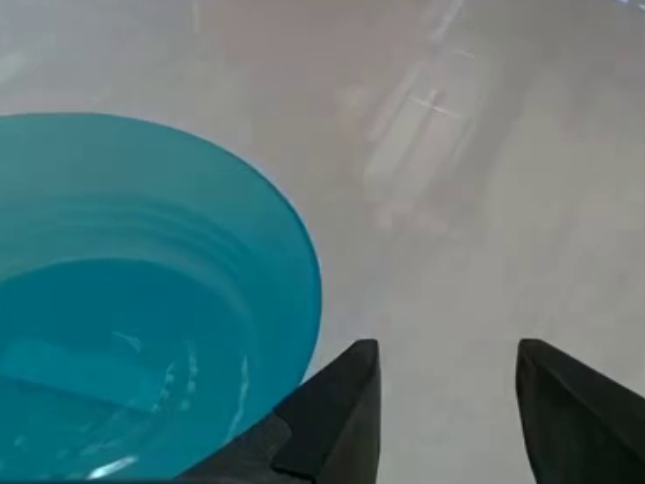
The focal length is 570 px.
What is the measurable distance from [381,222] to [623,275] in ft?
0.39

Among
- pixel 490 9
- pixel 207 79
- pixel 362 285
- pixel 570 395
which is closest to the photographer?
pixel 570 395

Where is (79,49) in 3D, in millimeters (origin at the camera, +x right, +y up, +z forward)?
(-124, 99, 315)

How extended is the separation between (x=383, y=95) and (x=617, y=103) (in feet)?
0.58

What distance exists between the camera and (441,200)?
0.27 meters

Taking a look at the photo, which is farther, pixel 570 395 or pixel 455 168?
pixel 455 168

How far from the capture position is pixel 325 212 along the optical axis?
0.837 ft

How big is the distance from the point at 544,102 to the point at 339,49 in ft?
0.45

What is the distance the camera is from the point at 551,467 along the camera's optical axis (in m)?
0.08

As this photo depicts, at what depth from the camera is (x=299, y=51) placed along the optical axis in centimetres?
35.2

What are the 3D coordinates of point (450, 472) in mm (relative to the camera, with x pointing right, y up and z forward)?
(41, -75, 176)

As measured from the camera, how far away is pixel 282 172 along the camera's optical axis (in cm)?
27.0

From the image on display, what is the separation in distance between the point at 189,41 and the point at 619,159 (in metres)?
0.26

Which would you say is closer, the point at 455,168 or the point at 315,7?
the point at 455,168

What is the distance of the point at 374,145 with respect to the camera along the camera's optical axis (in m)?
0.30

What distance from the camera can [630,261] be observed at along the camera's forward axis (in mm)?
262

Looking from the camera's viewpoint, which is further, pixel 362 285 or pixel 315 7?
pixel 315 7

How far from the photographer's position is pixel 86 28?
1.085ft

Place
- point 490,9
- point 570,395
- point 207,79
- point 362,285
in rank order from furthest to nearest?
point 490,9 > point 207,79 > point 362,285 > point 570,395

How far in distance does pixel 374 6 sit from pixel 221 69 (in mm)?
161

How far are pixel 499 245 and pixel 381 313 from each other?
74 mm

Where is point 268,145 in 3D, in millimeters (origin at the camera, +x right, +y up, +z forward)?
(-25, 46, 281)

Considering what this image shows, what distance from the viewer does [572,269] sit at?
0.25 metres
